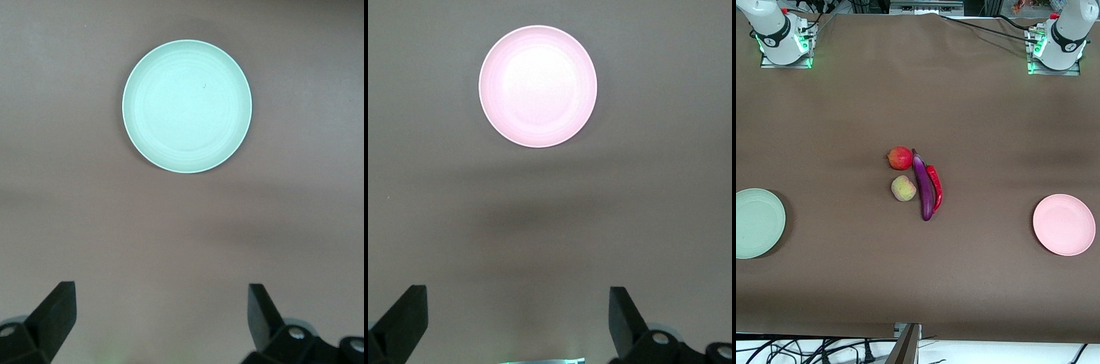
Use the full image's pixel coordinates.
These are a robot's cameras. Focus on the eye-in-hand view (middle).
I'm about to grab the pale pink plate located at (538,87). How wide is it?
Approx. 7.8 inches.

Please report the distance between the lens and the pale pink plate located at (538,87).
Approx. 20.8 inches.

